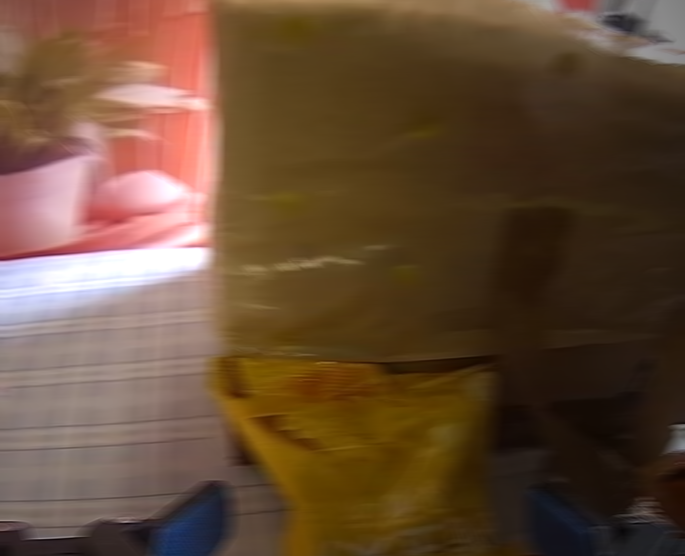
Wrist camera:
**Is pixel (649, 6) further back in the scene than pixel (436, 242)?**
Yes.

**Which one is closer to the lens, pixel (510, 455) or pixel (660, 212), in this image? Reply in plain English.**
The nearer one is pixel (660, 212).

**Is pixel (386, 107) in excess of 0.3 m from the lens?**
No.

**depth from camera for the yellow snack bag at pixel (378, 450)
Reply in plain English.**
That's 0.187 m.

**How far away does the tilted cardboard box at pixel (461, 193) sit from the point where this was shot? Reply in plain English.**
Roughly 0.186 m.

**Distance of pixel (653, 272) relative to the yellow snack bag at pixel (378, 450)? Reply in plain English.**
Just about 0.147 m.

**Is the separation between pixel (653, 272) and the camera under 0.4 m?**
Yes.

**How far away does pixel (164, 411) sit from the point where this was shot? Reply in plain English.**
Pixel (164, 411) sits about 0.289 m away.

